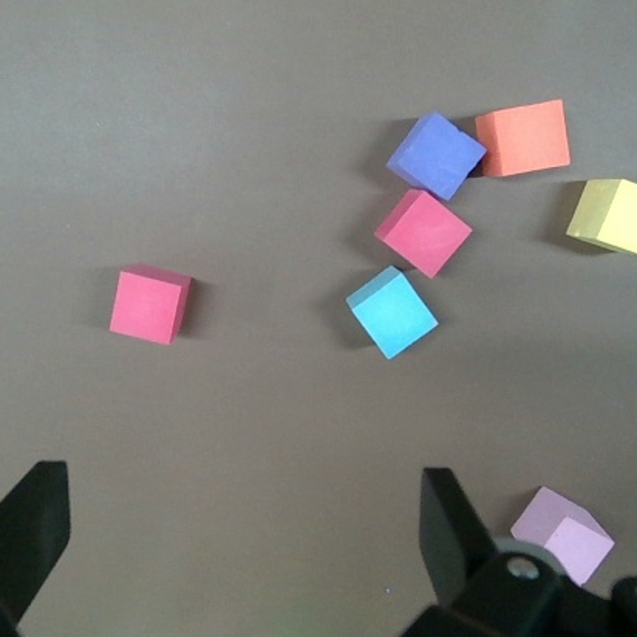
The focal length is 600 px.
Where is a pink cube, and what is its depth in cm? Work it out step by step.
Pixel: (421, 228)
Edge pixels: (403, 256), (444, 206)
Apparent size = √((444 - 403)² + (256 - 206)²) = 65 px
Actual size ≈ 5.9 cm
Depth = focal length × actual size / apparent size = 600 × 5.9 / 65 = 54.5 cm
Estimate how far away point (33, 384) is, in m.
0.641
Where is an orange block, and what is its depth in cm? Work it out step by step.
Pixel: (523, 138)
Edge pixels: (485, 145), (567, 131)
Apparent size = √((567 - 485)² + (145 - 131)²) = 83 px
Actual size ≈ 7.2 cm
Depth = focal length × actual size / apparent size = 600 × 7.2 / 83 = 52.0 cm
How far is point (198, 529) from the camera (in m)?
0.663
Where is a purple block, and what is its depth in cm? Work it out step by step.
Pixel: (435, 158)
Edge pixels: (407, 136), (465, 178)
Apparent size = √((465 - 407)² + (178 - 136)²) = 72 px
Actual size ≈ 6.5 cm
Depth = focal length × actual size / apparent size = 600 × 6.5 / 72 = 54.2 cm
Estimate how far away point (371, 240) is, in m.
0.615
